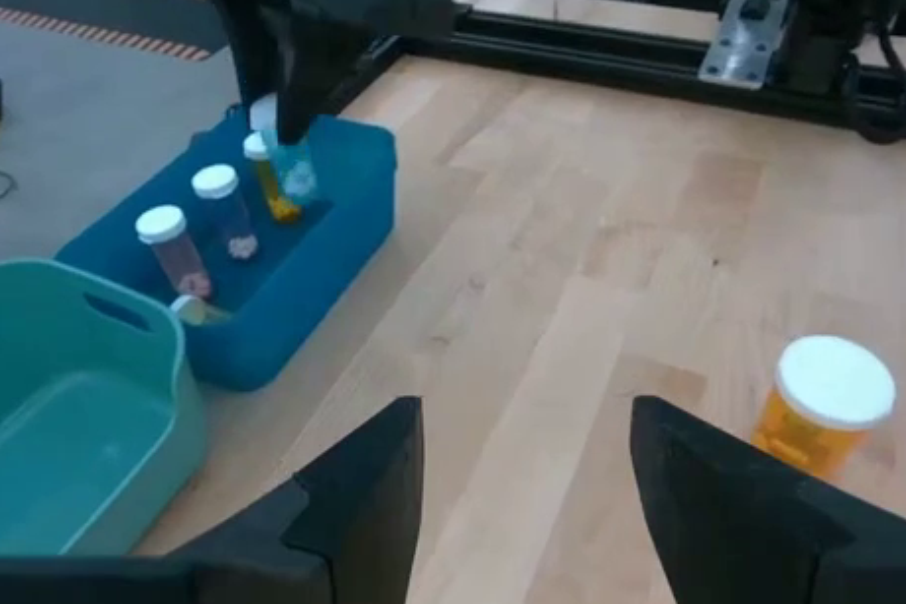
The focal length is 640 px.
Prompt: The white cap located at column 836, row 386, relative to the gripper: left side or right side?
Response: The side of the gripper that the white cap located at column 836, row 386 is on is the right.

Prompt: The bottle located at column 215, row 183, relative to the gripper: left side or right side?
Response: The side of the gripper that the bottle located at column 215, row 183 is on is the left.

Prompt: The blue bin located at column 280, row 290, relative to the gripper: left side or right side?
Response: The side of the gripper that the blue bin located at column 280, row 290 is on is the left.

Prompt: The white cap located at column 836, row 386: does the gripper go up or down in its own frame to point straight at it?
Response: In the gripper frame, the vertical direction toward the white cap located at column 836, row 386 is down.

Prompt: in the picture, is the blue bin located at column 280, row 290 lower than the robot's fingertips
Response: No.

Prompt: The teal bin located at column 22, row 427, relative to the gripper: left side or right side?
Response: The side of the gripper that the teal bin located at column 22, row 427 is on is the left.

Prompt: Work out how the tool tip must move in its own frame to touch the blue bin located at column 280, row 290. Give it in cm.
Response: Using the gripper's own axes, the move from the fingertips to the blue bin located at column 280, row 290 is 11.1 centimeters left, 4.6 centimeters down and 22.3 centimeters forward.

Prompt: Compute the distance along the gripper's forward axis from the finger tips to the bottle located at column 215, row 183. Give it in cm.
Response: Counting only the direction the gripper points, the bottle located at column 215, row 183 is ahead of the jaw tips by 29.2 centimeters.

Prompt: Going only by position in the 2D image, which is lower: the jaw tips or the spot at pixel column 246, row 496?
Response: The spot at pixel column 246, row 496 is lower in the 2D image.

